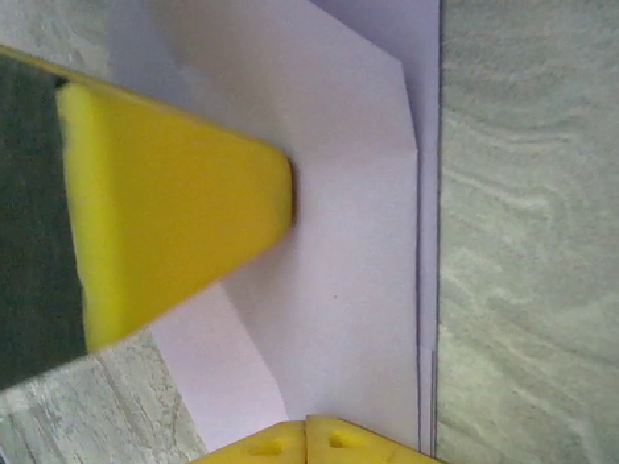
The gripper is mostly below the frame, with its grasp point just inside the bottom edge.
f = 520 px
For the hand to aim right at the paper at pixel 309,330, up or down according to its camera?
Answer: As shown by the wrist cam, the gripper reaches the paper at pixel 309,330 in aim by moving up.
